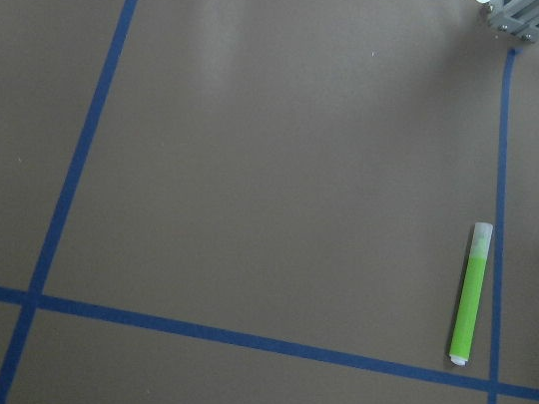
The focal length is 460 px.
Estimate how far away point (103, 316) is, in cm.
34.6
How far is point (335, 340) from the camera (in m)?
0.39
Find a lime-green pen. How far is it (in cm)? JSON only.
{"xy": [472, 287], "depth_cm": 42.0}
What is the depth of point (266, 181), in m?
0.40
